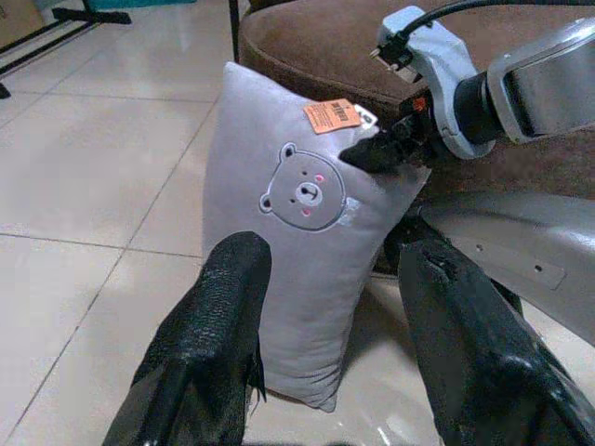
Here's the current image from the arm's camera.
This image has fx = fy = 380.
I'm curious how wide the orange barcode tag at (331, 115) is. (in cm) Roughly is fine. I'd put it at 5 cm.
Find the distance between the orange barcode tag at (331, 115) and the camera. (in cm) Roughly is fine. Roughly 38 cm.
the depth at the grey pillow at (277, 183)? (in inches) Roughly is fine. Depth: 16 in.
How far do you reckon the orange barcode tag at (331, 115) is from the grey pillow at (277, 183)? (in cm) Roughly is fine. I get 9 cm.
